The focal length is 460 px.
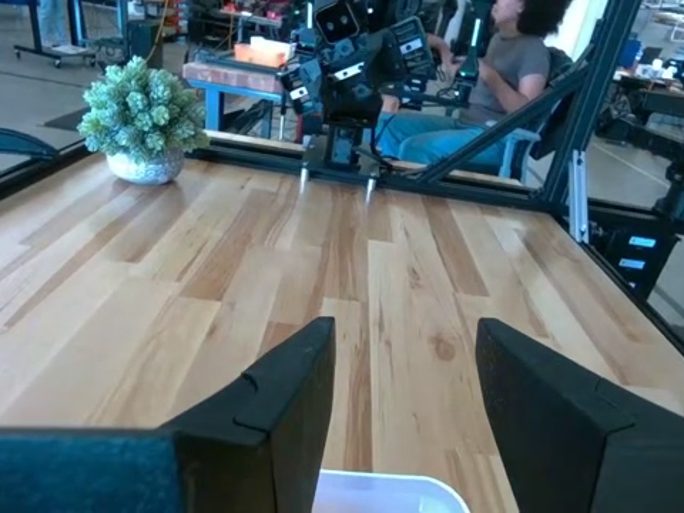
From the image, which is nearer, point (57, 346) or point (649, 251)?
point (57, 346)

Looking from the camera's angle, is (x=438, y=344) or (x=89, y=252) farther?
(x=89, y=252)

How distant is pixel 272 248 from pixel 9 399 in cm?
27.8

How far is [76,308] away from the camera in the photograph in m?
0.386

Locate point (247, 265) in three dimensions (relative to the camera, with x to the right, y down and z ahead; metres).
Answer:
(-0.097, 0.010, 0.483)

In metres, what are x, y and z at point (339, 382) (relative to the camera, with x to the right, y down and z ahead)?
(-0.001, 0.095, 0.348)

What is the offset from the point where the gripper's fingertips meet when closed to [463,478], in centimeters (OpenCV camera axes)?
(6.0, 12.1, 17.8)

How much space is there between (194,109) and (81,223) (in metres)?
0.200

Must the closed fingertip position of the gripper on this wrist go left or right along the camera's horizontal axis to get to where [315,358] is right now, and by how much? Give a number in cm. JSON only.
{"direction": "left", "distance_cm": 2.2}

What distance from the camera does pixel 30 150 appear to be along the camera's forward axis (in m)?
0.605

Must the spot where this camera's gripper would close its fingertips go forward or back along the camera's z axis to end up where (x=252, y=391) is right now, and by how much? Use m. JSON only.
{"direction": "back", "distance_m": 0.038}

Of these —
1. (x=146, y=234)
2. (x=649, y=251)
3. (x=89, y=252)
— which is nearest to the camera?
(x=89, y=252)

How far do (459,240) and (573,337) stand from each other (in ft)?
0.707

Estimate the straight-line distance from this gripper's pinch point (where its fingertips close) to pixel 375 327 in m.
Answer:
0.312

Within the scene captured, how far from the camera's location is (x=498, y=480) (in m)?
0.287

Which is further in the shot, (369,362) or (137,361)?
(369,362)

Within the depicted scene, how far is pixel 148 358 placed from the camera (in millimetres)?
346

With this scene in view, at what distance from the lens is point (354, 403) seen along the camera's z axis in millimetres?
331

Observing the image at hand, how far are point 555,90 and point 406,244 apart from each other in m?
0.356

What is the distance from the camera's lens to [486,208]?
751 mm

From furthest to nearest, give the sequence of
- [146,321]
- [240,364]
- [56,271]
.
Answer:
[56,271] > [146,321] > [240,364]

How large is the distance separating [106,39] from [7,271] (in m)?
6.561

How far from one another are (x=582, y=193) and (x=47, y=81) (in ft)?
18.876

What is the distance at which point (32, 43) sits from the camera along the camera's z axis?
226.23 inches

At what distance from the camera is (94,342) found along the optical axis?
1.161ft

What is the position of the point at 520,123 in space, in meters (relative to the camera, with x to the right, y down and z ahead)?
(0.279, -0.207, 0.701)

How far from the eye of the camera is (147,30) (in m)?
5.659
